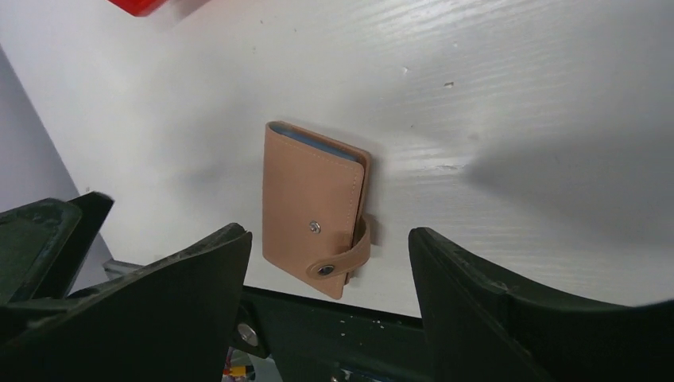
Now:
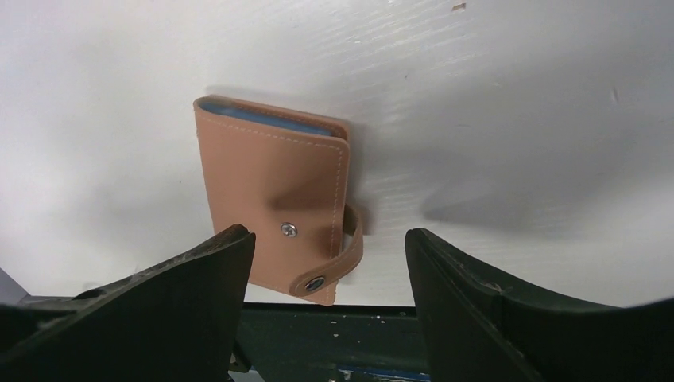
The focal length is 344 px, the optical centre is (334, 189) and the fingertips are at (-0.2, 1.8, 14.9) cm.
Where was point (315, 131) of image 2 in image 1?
[344, 156]
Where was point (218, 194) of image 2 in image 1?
[271, 189]
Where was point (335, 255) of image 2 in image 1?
[345, 251]
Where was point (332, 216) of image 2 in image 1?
[346, 221]
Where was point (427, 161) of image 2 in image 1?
[424, 191]
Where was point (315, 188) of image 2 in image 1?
[337, 198]
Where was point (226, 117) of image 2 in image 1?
[285, 136]
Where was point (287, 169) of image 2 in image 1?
[320, 180]
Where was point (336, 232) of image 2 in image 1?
[348, 233]
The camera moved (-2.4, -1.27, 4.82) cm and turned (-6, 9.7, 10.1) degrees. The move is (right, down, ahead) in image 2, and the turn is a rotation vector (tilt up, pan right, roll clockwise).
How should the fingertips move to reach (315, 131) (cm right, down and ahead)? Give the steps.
Match in image 1: (344, 156)
Lens distortion: small
Corrected for the turn = (344, 156) rotated by (6, -9.7, -10.1) degrees = (276, 123)
Parallax in x = 276 - 315 = -39 px
Pixels from centre = 276 - 334 = -58 px
Depth = (focal length · move right - pixels from centre · move ahead) / parallax = (344 · (-2.4) - (-58) · 4.82) / (-39) = (-825.6 - (-279.56)) / (-39) = -546.04 / (-39) = 14.0 cm
Right of the camera = (x - centre x) · depth / focal length = (315 - 334) · 14.0 / 344 = -0.8 cm
Down from the camera = (y - centre y) · depth / focal length = (131 - 189) · 14.0 / 344 = -2.4 cm
From the fingertips = (right, down, depth) - fingertips = (-0.8, -2.4, 14.0) - (-0.2, 1.8, 14.9) = (-0.6, -4.2, -0.9) cm
Would closing now pinch that exact spot? no
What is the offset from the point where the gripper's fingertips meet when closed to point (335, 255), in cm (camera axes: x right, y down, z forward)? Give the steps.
Match in image 1: (345, 251)
Lens distortion: small
Corrected for the turn = (345, 251) rotated by (6, -9.7, -10.1) degrees = (294, 217)
Parallax in x = 294 - 335 = -41 px
Pixels from centre = 294 - 334 = -40 px
Depth = (focal length · move right - pixels from centre · move ahead) / parallax = (344 · (-2.4) - (-40) · 4.82) / (-41) = (-825.6 - (-192.8)) / (-41) = -632.8 / (-41) = 15.4 cm
Right of the camera = (x - centre x) · depth / focal length = (335 - 334) · 15.4 / 344 = 0.0 cm
Down from the camera = (y - centre y) · depth / focal length = (255 - 189) · 15.4 / 344 = 3.0 cm
From the fingertips = (right, down, depth) - fingertips = (0.0, 3.0, 15.4) - (-0.2, 1.8, 14.9) = (0.2, 1.2, 0.5) cm
Would closing now pinch that exact spot? maybe
